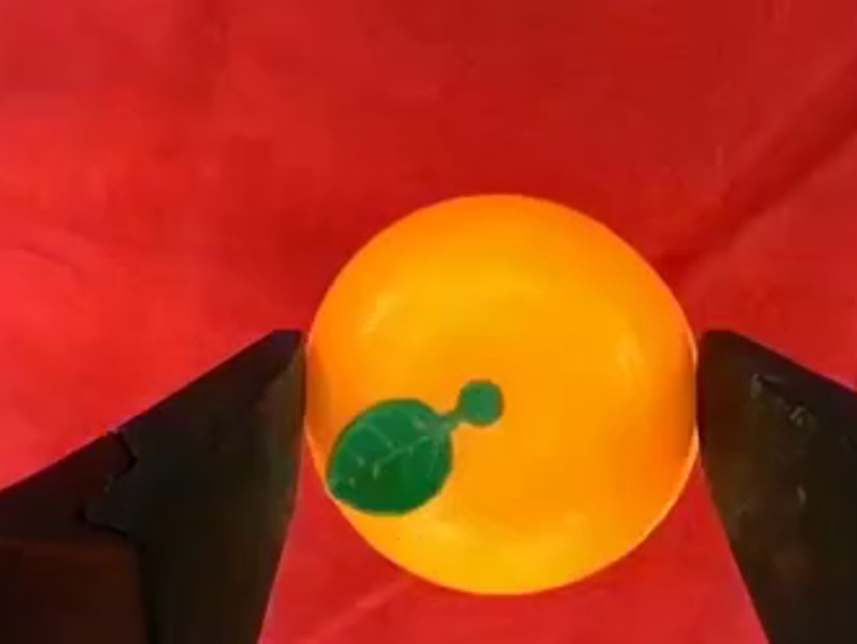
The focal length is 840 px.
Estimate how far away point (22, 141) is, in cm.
14.3
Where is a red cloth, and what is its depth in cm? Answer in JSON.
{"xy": [99, 14], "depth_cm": 14.2}
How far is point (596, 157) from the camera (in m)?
0.134
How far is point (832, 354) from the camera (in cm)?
13.0
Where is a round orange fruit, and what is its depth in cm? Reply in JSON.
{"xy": [497, 346], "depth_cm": 9.6}
